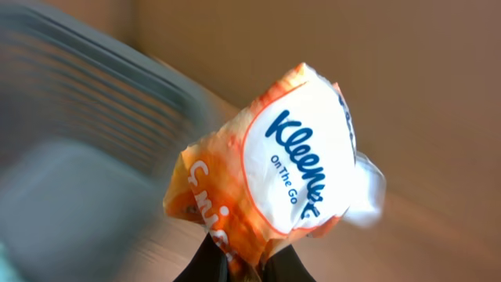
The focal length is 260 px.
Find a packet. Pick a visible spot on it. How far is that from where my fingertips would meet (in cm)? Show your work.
Where the fingertips would meet: at (249, 231), depth ~ 9.5 cm
Packet: at (261, 179), depth ~ 6.8 cm
Ahead = object depth - fingertip depth = 6.8 - 9.5 = -2.7 cm
Right of the fingertips ~ 0.4 cm
Down from the fingertips ~ -2.4 cm
Total distance = sqrt(ahead**2 + right**2 + down**2) = sqrt((-2.7)**2 + 0.4**2 + (-2.4)**2) = 3.6 cm
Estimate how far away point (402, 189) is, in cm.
67.3
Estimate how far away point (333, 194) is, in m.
0.069
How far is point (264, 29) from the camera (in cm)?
51.7
